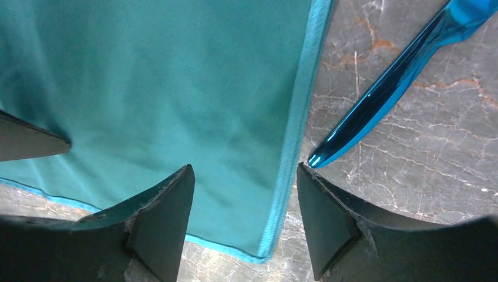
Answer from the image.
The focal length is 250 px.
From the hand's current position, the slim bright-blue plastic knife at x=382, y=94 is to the right.
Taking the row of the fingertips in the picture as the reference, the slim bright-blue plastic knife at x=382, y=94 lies above it.
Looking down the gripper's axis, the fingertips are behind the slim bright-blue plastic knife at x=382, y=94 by 3 cm.
